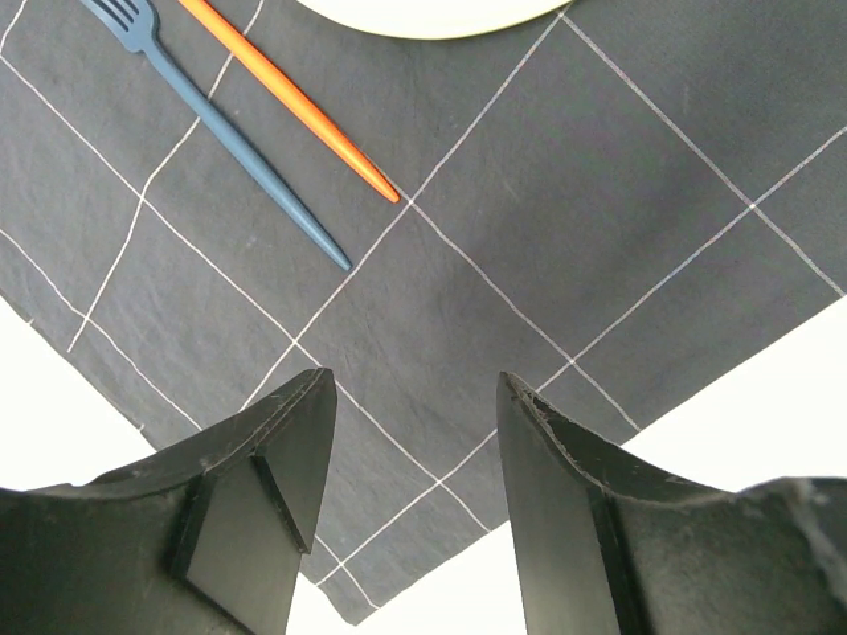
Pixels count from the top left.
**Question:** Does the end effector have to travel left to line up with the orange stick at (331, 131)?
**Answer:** Yes

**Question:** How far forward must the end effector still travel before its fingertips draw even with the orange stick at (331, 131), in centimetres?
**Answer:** 11.3 centimetres more.

